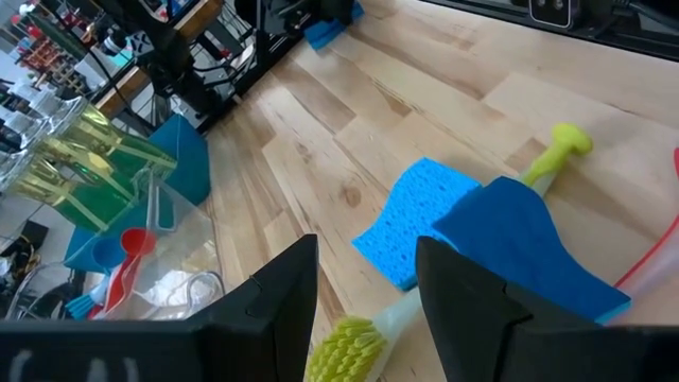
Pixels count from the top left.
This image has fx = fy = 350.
### Is 9 cm forward too far, in the sense that the gripper's fingertips would go past the lighter blue sponge at pixel (430, 187)?
1) Yes
2) No
2)

### are my fingertips right of the dark blue sponge at pixel (499, 226)?
1) Yes
2) No
2)

### Say whether the dark blue sponge at pixel (499, 226) appears up or down from the yellow-green brush at pixel (350, 357) in the image.
1) down
2) up
2)

